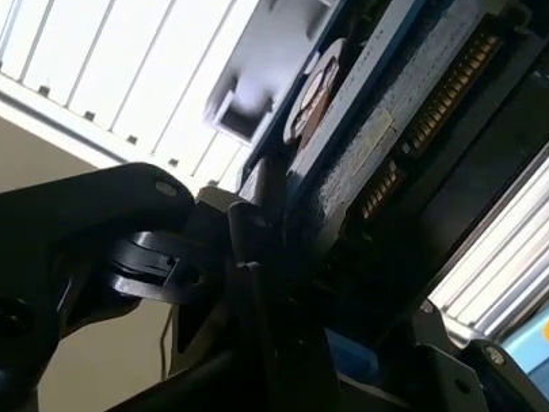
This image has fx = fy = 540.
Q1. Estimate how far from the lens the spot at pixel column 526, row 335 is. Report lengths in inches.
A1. Maybe 20.5 inches.

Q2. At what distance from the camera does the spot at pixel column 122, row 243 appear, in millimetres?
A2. 98 millimetres from the camera.

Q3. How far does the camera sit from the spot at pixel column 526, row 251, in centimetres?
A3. It's roughly 52.6 centimetres from the lens.

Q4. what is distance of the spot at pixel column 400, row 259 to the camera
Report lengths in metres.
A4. Close to 0.102 metres.

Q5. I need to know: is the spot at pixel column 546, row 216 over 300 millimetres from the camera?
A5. Yep

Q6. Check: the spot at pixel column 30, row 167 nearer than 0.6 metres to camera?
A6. Nope

